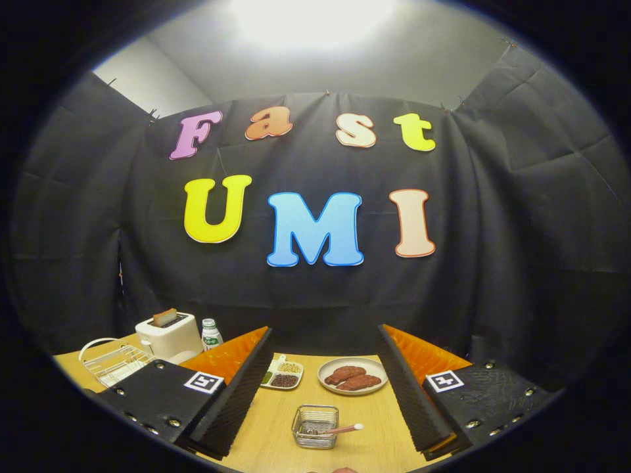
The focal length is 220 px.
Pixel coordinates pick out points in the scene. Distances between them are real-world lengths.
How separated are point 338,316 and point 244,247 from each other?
1.464 ft

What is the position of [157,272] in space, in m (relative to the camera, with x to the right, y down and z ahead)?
(-0.698, 0.172, 0.746)

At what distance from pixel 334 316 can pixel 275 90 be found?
1301 millimetres

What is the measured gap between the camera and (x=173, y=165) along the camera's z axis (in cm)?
81.7

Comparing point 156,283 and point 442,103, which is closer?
point 156,283

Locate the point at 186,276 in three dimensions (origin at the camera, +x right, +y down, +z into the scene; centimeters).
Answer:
(-52.5, 17.6, 74.6)

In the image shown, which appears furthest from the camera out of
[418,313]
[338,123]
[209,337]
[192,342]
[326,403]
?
[338,123]

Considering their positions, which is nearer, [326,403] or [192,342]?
[326,403]

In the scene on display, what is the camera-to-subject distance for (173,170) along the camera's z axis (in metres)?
0.813

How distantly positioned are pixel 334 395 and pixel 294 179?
818 mm

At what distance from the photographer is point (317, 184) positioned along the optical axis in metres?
0.790

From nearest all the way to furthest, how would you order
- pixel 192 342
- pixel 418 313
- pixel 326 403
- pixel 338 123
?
1. pixel 326 403
2. pixel 192 342
3. pixel 418 313
4. pixel 338 123

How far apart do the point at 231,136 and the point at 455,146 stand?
3.357 feet

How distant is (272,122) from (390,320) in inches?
42.19

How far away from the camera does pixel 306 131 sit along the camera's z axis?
826mm

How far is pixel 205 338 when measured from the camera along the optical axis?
45.8 cm

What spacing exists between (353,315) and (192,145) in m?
1.116

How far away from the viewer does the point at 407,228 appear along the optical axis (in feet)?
2.467

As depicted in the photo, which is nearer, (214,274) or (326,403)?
(326,403)

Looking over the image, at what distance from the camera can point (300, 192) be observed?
30.94 inches

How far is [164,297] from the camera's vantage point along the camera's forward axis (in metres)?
0.732

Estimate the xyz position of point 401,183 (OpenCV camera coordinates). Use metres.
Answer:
(0.339, -0.245, 0.784)

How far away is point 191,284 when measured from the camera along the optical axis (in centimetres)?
74.2
